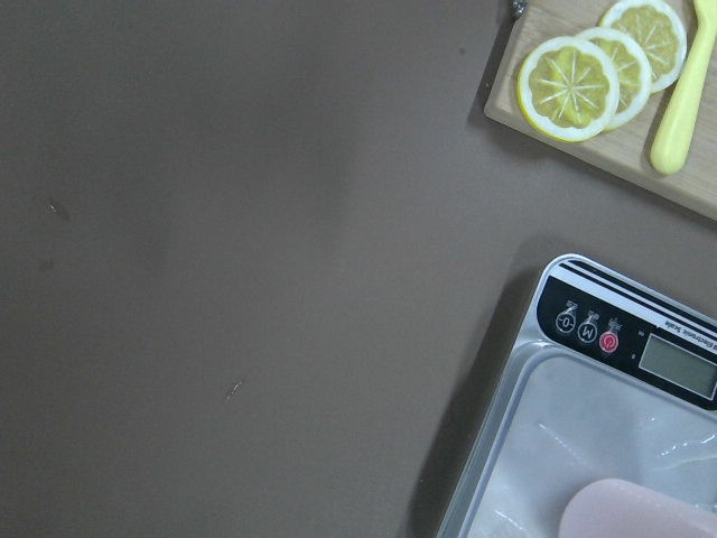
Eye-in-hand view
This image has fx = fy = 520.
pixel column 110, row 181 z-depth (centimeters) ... 27.0
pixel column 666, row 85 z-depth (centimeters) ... 30.3
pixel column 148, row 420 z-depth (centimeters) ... 27.3
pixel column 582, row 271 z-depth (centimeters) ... 29.2
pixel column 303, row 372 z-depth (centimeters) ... 28.7
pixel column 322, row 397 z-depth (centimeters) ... 28.9
